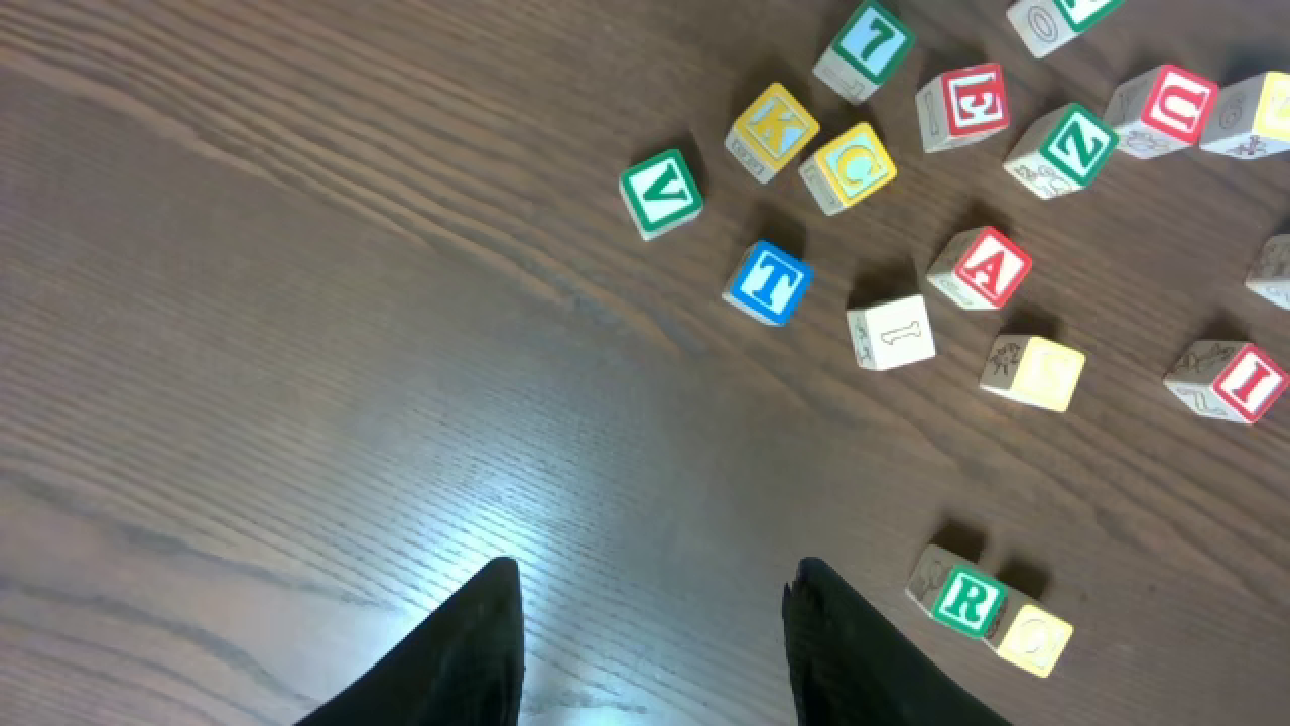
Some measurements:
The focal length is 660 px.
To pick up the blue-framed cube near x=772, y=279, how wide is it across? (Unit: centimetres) 3.2 centimetres.
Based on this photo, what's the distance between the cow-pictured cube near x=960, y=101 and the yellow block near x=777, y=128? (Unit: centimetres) 8.6 centimetres.
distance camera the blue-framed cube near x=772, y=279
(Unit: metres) 0.304 metres.
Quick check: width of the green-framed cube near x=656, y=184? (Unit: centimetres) 3.1 centimetres.
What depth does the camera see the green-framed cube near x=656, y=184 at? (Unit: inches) 11.8 inches.
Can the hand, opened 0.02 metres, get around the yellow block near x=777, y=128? No.
